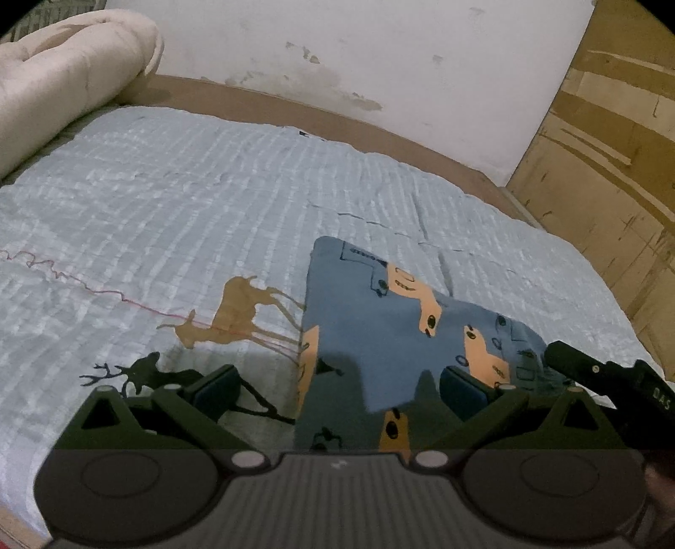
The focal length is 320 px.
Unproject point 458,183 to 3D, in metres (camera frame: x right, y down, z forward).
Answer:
(0.395, -0.362, 0.951)

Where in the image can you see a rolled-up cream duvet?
(63, 76)

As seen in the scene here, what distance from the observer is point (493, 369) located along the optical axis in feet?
0.593

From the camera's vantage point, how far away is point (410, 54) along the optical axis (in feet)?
3.319

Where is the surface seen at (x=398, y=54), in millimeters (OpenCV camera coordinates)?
(244, -988, 1016)

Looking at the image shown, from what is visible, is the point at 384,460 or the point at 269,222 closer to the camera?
the point at 384,460

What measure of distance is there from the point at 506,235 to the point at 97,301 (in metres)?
0.573

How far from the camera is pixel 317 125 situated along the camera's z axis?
88.8cm

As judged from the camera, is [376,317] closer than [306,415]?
No

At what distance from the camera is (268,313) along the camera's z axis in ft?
0.641

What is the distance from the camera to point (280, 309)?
7.97 inches

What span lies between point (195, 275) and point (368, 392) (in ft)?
0.453

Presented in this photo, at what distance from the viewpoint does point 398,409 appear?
148 mm

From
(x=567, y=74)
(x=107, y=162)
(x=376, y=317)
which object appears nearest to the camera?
(x=376, y=317)

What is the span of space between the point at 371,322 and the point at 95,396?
0.145m

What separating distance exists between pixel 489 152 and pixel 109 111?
58.60 inches

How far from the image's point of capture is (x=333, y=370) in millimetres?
154

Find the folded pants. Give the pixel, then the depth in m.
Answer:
(380, 321), 0.183 m

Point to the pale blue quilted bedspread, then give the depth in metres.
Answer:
(169, 190), 0.275 metres

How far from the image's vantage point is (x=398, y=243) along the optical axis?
0.348 m
